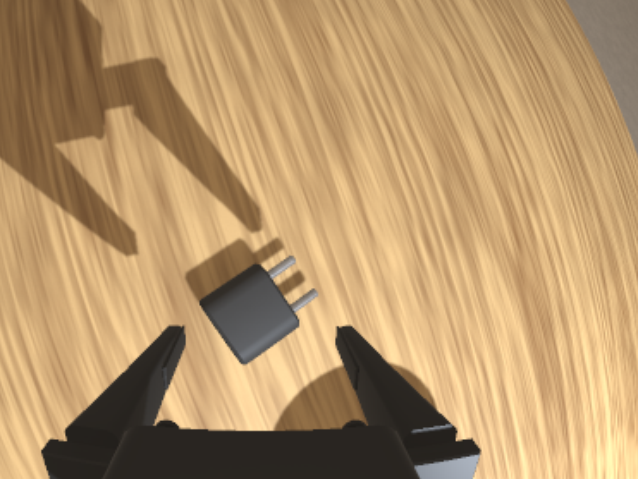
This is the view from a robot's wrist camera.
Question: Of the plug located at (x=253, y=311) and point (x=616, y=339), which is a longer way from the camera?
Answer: point (x=616, y=339)

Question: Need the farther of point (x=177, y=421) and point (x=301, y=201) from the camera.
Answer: point (x=301, y=201)

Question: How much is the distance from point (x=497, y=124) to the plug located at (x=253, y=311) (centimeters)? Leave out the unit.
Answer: 20.6

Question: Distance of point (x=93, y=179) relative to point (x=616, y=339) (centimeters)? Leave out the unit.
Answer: 39.1

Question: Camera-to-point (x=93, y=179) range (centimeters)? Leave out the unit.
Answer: 17.8

